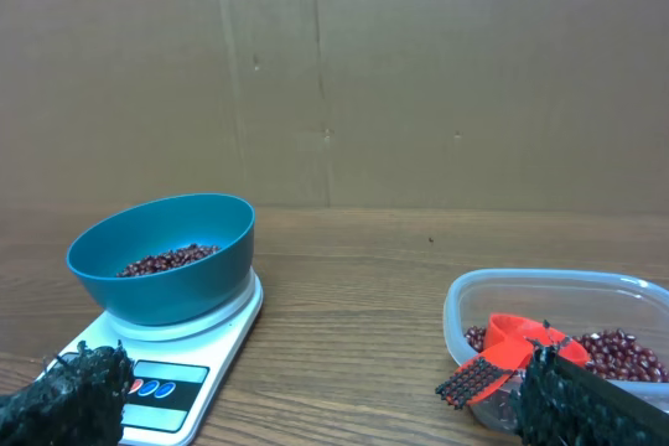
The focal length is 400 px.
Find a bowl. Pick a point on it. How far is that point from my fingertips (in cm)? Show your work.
Where the fingertips would meet: pixel (330, 368), depth ≈ 9.5 cm
Bowl: pixel (162, 297), depth ≈ 31.7 cm
Forward = object depth - fingertip depth = 31.7 - 9.5 = 22.2 cm
Right of the fingertips ≈ -13.3 cm
Down from the fingertips ≈ 2.6 cm
Total distance = √(forward² + right² + down²) = √(22.2² + (-13.3)² + 2.6²) = 26.0 cm
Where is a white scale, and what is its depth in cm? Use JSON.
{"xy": [181, 353], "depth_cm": 33.9}
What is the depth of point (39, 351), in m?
0.389
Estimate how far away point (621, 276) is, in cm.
30.1
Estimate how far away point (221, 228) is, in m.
0.449
